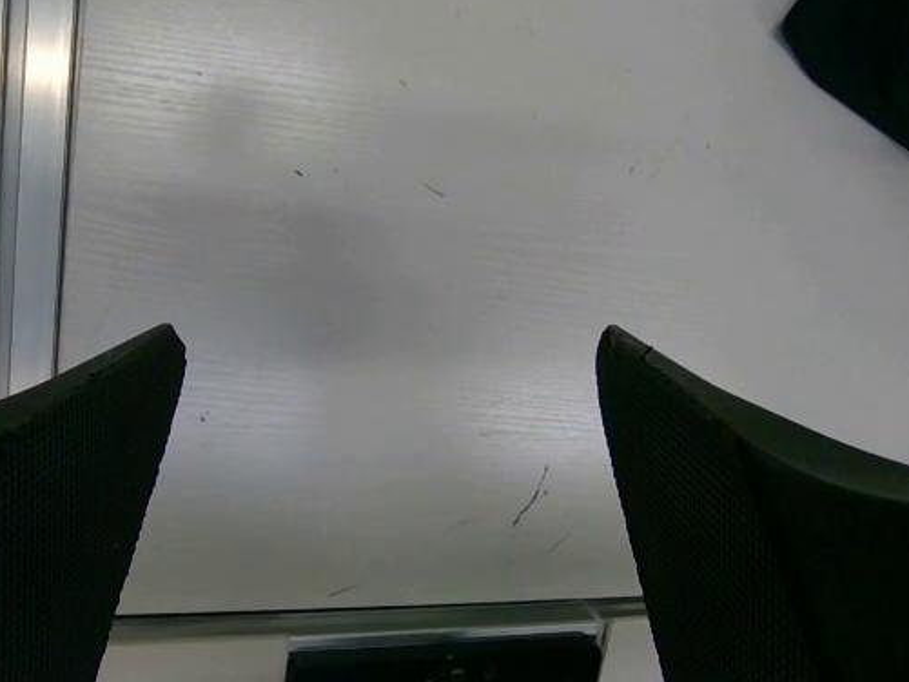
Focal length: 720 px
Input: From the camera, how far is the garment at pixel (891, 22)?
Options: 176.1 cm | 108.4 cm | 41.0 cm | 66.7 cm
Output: 41.0 cm
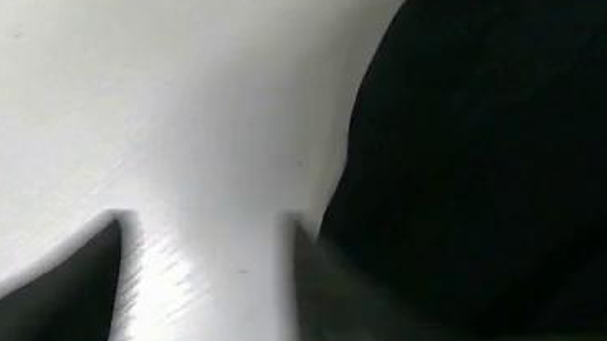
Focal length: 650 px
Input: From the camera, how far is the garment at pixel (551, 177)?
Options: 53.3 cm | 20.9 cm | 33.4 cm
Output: 33.4 cm
